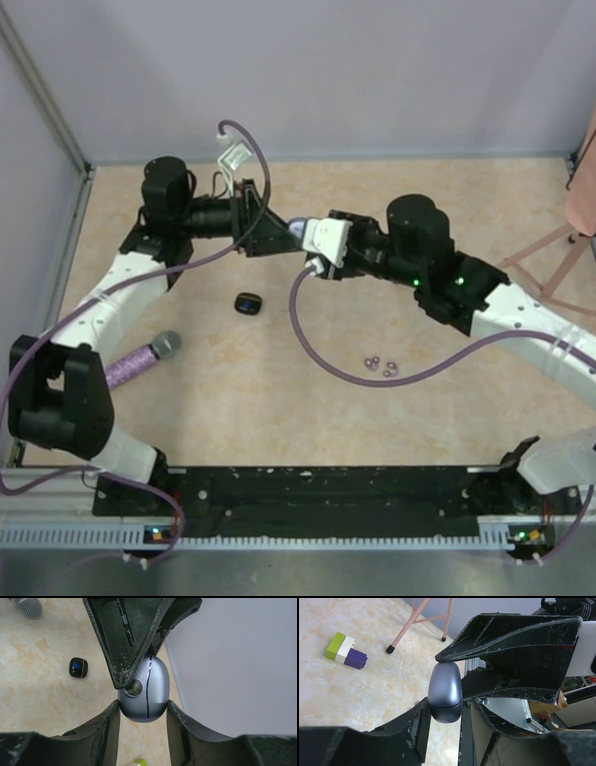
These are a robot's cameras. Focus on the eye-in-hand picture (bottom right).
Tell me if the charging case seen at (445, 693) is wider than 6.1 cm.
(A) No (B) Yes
(A)
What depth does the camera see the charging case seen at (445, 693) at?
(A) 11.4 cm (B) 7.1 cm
(A)
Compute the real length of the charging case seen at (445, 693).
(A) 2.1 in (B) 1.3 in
(A)
